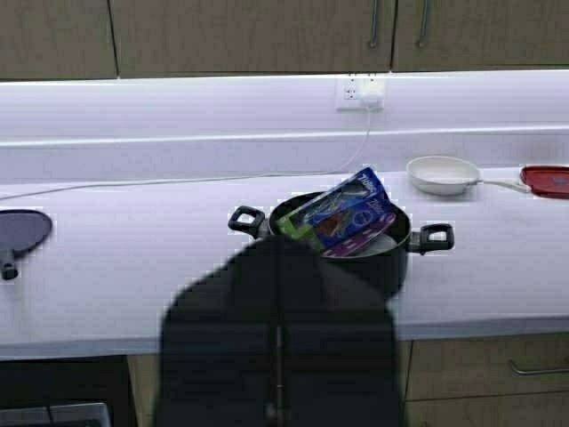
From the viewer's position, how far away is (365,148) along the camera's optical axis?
1.288 meters

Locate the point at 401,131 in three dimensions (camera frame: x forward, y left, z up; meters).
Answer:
(1.281, -0.259, 0.210)

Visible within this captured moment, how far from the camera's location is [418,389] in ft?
2.888

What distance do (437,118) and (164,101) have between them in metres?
0.589

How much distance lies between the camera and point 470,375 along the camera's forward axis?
87.3 cm

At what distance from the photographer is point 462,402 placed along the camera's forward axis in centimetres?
90.1

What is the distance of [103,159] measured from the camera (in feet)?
4.103

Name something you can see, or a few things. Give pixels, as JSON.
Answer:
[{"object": "pot", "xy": [396, 258]}]

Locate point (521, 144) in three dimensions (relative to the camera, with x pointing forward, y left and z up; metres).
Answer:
(1.315, -0.536, 0.185)

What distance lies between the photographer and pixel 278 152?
1.276 meters

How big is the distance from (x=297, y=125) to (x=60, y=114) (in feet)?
1.617

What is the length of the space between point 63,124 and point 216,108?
32.0cm

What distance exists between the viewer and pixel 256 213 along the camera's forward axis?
0.987m

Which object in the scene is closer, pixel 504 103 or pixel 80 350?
pixel 80 350

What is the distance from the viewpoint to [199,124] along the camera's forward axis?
1.247 metres

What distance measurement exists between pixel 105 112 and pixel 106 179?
145 mm
